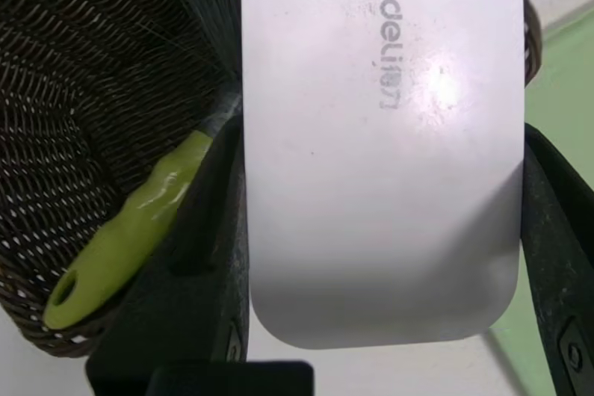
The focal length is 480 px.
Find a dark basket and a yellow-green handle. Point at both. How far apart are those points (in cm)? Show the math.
Dark basket: pixel (50, 95), depth ≈ 32.0 cm
Yellow-green handle: pixel (123, 242), depth ≈ 23.6 cm
Difference in the image plane ≈ 12.0 cm
Depth difference = 32.0 − 23.6 = 8.4 cm
Total distance = √(difference in the image plane² + depth difference²) = √(12.0² + 8.4²) = 14.6 cm
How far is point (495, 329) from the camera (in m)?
0.305
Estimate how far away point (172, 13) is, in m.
0.320
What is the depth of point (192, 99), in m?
0.335
